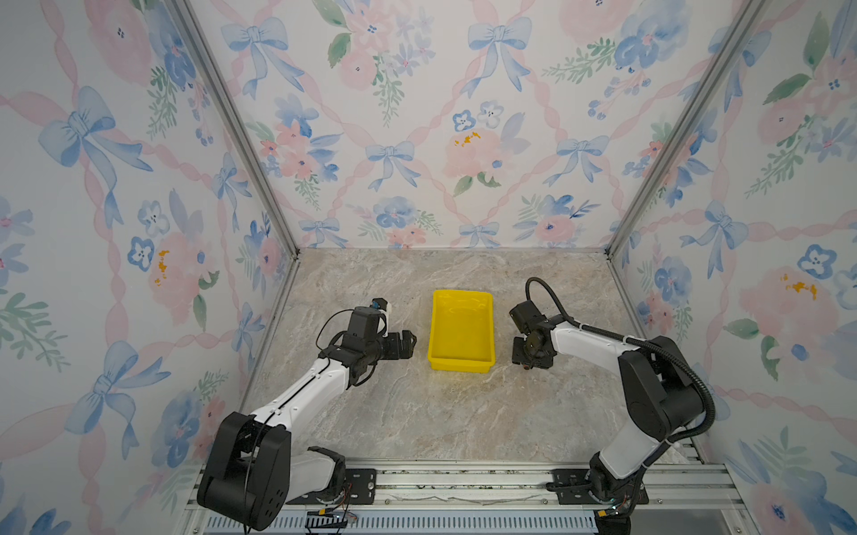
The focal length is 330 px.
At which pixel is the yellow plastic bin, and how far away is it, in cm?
(461, 341), 99.4 cm
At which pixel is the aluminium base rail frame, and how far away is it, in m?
(557, 493), 0.746 m
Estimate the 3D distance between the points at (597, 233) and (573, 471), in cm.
80.5
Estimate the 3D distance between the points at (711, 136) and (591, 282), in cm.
49.8
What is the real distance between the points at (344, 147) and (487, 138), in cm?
40.7
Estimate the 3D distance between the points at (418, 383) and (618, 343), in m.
0.533
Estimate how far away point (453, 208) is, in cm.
112.7
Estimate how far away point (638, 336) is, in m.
1.022
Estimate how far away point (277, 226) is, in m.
1.134
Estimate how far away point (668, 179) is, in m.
0.975
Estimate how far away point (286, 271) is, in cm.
122.5
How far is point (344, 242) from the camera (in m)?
1.245
